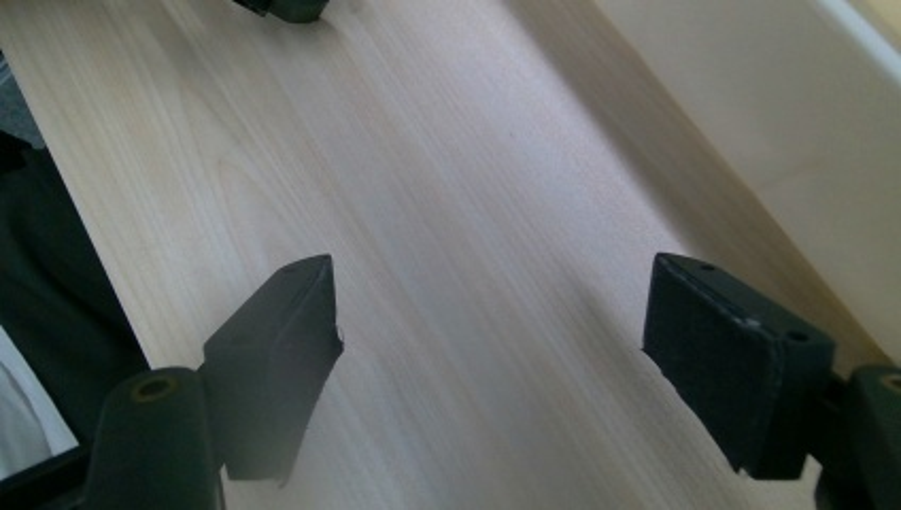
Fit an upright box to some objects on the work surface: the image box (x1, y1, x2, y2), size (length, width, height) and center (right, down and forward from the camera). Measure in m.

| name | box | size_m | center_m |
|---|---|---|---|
| black plastic object | [644, 255, 833, 480] | [0.041, 0.021, 0.071] | [0.060, 0.022, 0.112] |

